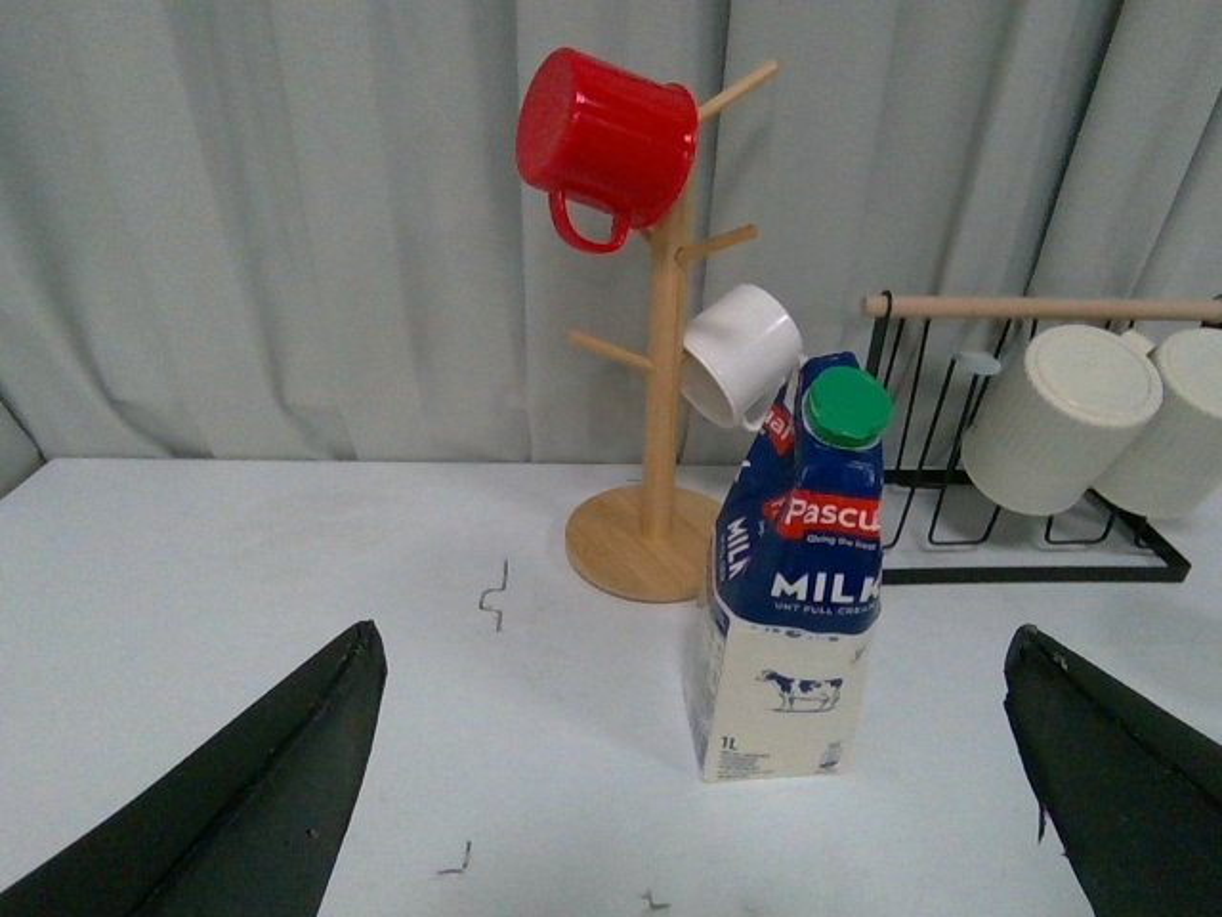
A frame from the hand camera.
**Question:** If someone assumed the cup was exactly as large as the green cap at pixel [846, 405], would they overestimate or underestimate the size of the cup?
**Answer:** Underestimate.

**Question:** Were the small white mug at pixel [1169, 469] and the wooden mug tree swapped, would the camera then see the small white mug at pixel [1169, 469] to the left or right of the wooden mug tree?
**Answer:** Left.

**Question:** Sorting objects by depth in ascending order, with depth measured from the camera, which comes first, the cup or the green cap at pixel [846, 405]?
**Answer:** The green cap.

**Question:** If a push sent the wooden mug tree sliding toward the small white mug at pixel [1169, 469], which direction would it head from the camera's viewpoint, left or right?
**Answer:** Right.

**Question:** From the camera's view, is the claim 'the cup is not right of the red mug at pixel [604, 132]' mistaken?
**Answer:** Yes.

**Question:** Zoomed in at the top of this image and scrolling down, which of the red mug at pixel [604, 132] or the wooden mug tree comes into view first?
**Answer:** The red mug.

